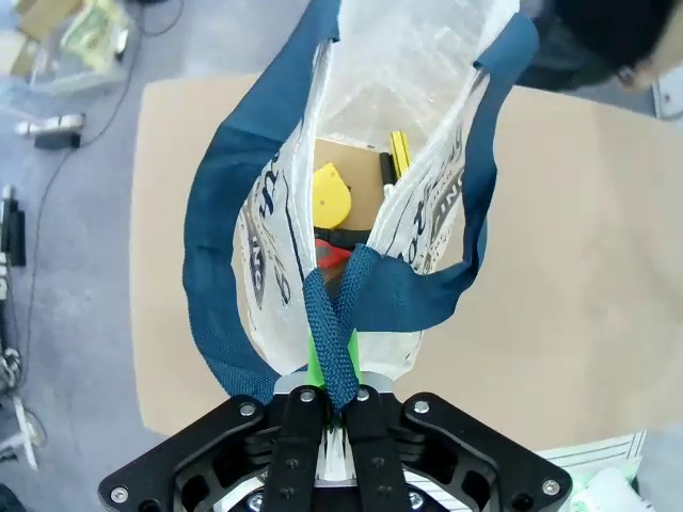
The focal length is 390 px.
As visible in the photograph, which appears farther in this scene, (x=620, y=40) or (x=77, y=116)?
(x=77, y=116)

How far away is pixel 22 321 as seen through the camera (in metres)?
1.547

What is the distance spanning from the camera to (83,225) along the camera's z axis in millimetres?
1491

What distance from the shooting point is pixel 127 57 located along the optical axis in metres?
1.435

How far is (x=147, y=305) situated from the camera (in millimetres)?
564

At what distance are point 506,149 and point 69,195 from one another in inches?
71.35

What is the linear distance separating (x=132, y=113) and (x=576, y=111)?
1.655 meters

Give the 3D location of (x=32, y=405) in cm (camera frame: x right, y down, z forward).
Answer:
(-175.4, 82.1, 157.0)

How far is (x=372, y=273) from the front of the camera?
134 mm

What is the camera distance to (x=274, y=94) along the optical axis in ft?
0.427

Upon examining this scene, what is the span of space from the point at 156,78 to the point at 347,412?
177.7 centimetres

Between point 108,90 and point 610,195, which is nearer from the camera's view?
point 610,195

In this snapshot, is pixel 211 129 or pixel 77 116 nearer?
pixel 211 129

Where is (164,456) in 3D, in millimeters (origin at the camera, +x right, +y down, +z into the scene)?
(-45, 49, 82)

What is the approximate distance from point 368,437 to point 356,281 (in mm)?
55

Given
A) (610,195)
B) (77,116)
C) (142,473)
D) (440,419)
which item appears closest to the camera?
(142,473)

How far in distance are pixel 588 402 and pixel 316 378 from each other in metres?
0.629

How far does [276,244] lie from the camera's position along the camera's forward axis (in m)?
0.138

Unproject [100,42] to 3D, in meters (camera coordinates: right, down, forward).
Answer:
(-1.085, -0.988, 1.295)

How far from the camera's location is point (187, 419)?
0.572 m

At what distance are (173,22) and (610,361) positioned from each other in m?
1.974

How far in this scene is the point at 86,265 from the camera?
1.499 metres

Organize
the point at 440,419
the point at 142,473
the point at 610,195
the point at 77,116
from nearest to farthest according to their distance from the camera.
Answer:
the point at 142,473
the point at 440,419
the point at 610,195
the point at 77,116
